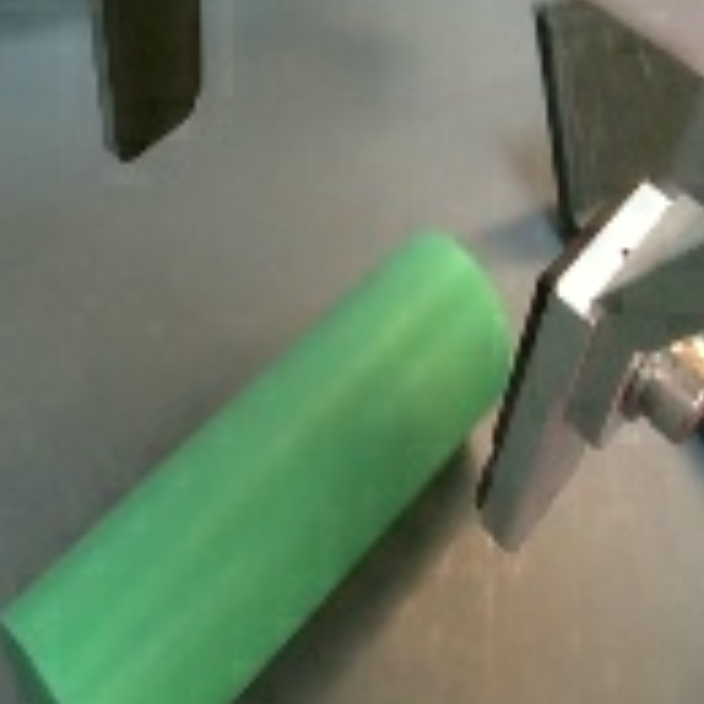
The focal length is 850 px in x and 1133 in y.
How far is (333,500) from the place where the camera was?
14.5 cm

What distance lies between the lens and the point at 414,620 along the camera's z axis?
0.163m

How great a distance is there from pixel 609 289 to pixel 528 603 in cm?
7.0

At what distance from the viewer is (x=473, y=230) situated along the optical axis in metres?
0.227

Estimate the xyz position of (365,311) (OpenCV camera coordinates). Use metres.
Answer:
(0.002, -0.005, 0.161)

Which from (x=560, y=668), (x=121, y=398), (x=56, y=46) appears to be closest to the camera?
(x=560, y=668)

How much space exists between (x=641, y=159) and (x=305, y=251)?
3.44 inches

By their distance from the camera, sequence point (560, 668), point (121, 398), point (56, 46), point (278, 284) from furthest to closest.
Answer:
1. point (56, 46)
2. point (278, 284)
3. point (121, 398)
4. point (560, 668)

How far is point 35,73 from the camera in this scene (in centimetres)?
25.3

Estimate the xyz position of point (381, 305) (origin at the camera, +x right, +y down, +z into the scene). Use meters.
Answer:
(0.005, -0.006, 0.162)

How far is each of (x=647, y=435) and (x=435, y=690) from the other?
70mm

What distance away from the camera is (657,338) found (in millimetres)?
109

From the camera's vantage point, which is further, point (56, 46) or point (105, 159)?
point (56, 46)

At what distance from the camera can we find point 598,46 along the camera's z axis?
221mm

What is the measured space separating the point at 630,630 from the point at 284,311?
9.3 cm

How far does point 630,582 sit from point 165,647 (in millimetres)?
96

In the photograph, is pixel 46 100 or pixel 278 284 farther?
pixel 46 100

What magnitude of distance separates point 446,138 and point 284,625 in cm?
13.8

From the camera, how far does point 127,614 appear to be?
0.405ft

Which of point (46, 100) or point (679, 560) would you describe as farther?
point (46, 100)

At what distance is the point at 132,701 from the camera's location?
0.397ft

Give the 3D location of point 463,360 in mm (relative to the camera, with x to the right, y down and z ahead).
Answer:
(21, 1, 164)

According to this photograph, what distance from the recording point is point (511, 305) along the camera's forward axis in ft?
0.699
